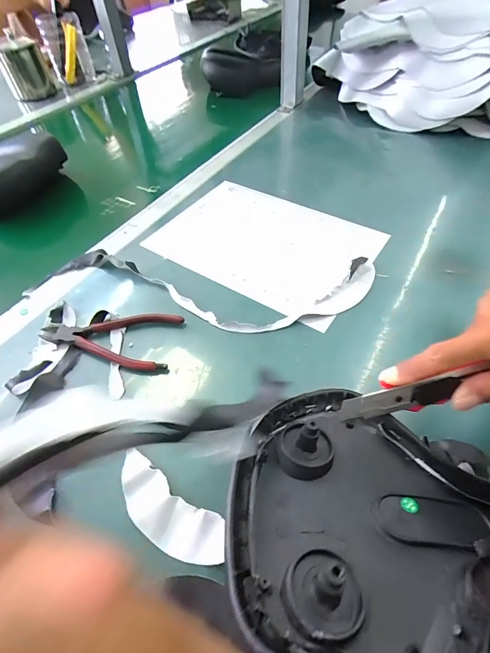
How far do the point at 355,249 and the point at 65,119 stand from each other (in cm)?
104.2

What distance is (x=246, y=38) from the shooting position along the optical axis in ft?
3.270

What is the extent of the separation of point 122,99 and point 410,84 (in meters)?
0.823

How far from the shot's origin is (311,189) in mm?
724

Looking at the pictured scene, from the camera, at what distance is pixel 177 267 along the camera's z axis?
0.459m

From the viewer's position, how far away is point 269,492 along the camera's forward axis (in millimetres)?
233

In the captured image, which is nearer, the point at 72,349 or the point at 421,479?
the point at 421,479

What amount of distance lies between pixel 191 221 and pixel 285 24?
501 millimetres

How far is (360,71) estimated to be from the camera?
2.453ft

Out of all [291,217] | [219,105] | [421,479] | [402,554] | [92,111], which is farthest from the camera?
[92,111]

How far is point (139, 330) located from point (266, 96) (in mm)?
825

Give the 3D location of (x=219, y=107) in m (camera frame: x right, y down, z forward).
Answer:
(-0.067, -0.586, 0.908)

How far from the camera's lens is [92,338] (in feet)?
1.267

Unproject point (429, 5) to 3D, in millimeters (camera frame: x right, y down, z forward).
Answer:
(352, -611, 647)

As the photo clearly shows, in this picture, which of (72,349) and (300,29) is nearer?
(72,349)

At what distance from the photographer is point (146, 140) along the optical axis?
3.840 feet

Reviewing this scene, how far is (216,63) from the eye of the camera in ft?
2.784

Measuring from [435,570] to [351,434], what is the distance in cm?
9.3

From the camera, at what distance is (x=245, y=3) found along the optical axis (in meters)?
1.703

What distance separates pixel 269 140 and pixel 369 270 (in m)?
0.390

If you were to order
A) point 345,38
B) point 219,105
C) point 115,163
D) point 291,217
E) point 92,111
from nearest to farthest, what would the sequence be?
1. point 291,217
2. point 345,38
3. point 219,105
4. point 92,111
5. point 115,163

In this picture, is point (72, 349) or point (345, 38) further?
point (345, 38)

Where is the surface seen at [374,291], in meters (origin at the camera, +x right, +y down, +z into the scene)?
(0.162, -0.044, 0.426)
